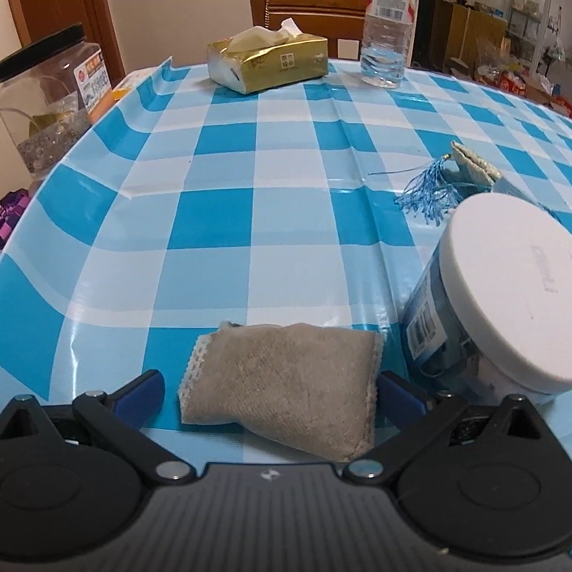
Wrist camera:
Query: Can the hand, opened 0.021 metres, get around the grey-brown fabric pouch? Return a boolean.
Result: false
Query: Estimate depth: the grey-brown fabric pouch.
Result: 0.134 metres
